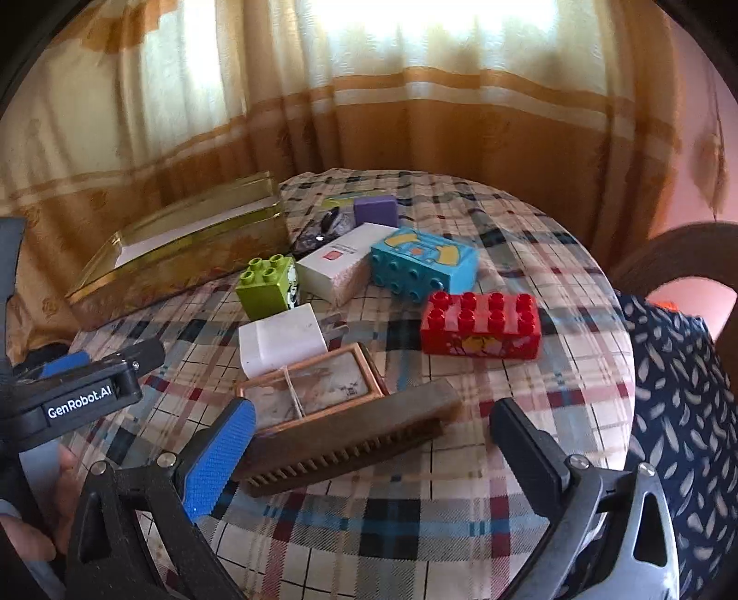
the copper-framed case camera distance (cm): 12.6
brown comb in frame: 1
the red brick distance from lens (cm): 13.7
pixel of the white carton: [339, 263]
